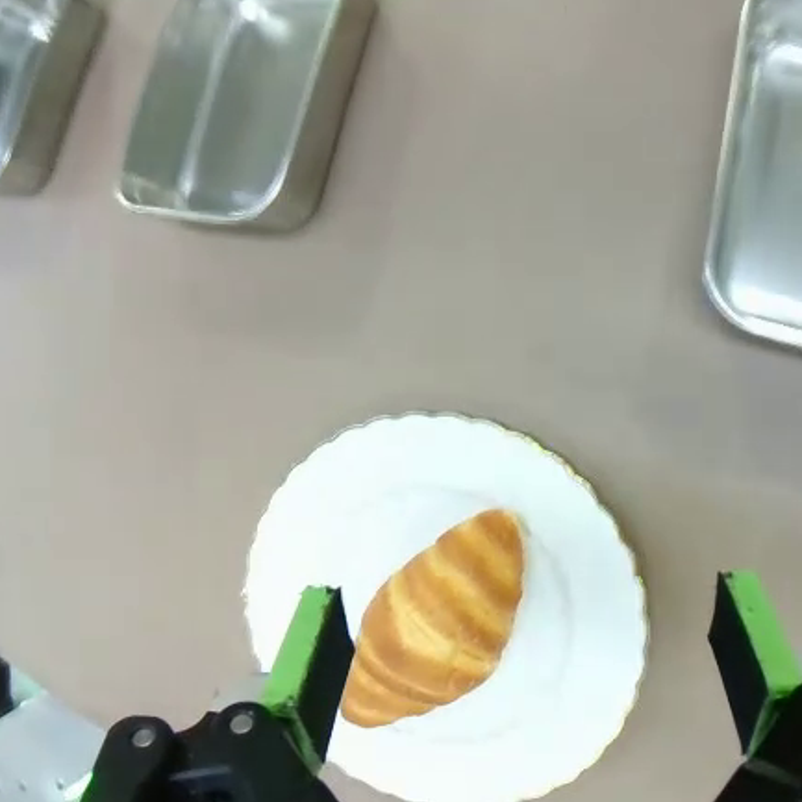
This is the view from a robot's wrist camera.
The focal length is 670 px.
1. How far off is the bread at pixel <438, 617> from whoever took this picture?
30.3 centimetres
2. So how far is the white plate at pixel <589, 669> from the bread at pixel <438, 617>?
8.3 centimetres
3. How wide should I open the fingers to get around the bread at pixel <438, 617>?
7.1 centimetres
